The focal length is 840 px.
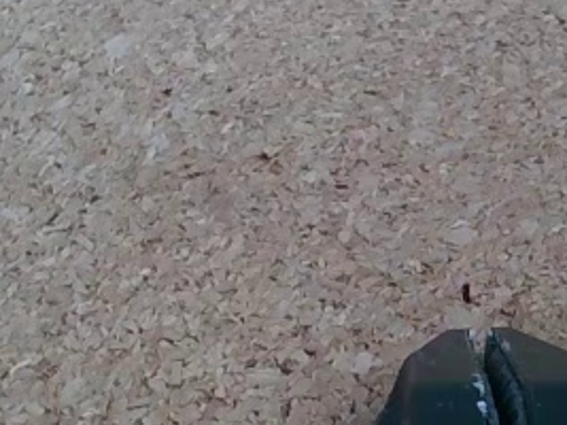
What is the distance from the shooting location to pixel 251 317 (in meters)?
0.112

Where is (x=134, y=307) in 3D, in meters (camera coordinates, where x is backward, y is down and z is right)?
(-0.115, 0.013, -0.020)

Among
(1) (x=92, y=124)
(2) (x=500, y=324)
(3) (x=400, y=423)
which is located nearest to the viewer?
(3) (x=400, y=423)

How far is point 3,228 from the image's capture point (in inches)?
4.97

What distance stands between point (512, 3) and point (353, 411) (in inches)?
3.36

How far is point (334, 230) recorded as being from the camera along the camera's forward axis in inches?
4.75

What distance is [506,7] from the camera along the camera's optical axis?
0.150 m

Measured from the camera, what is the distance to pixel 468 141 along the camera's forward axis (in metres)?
0.130

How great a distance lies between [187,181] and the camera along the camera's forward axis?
0.423 feet

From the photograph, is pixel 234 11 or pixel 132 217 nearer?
pixel 132 217

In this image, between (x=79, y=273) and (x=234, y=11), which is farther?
(x=234, y=11)

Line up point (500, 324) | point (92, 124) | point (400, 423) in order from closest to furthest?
point (400, 423), point (500, 324), point (92, 124)

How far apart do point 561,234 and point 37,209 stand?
76mm

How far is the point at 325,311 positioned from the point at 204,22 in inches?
2.54

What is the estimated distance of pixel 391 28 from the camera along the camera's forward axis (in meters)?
0.149

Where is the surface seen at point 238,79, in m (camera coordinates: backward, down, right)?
(-0.143, -0.021, -0.007)

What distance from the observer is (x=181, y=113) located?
5.45 inches

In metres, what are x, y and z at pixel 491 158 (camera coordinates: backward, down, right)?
(-0.127, -0.008, 0.032)

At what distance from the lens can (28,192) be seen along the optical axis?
0.427 feet

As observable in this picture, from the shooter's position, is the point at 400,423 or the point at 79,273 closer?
the point at 400,423

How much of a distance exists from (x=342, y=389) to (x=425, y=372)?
19 millimetres

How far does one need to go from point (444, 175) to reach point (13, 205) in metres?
0.063

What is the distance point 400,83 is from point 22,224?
0.203 feet
